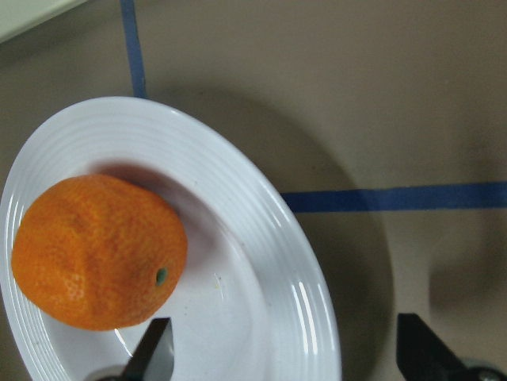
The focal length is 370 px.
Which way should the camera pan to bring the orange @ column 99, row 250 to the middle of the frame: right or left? Left
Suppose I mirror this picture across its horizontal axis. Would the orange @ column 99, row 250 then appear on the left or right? Left
